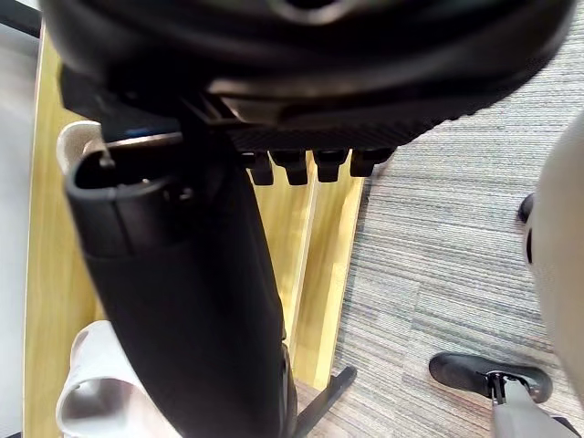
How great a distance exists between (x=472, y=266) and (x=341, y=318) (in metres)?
0.30

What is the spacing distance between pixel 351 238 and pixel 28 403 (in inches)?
20.67

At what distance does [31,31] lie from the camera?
288mm

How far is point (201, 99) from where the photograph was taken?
0.170 ft

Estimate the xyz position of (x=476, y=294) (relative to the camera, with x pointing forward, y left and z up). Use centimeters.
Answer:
(52.1, -33.5, -13.6)

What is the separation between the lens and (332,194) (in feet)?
1.81

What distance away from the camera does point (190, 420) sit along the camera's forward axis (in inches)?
2.84

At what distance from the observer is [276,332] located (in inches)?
3.11

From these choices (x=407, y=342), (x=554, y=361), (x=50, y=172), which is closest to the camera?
(x=50, y=172)

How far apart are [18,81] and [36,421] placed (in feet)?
1.24

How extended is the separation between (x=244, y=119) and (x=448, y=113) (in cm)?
4.5

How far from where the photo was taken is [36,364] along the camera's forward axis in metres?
0.30

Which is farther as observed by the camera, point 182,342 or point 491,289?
point 491,289

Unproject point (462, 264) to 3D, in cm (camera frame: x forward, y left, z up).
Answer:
(53.4, -31.6, -8.1)

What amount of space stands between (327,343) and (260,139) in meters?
0.59

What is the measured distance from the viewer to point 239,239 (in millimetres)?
62

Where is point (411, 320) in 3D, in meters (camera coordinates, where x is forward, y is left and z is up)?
(0.581, -0.236, -0.207)

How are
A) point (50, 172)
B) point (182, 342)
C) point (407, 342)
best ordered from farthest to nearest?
1. point (407, 342)
2. point (50, 172)
3. point (182, 342)

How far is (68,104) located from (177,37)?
0.111 ft

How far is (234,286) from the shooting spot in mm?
64

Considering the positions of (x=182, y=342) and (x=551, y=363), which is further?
(x=551, y=363)

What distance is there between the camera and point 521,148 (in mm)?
490
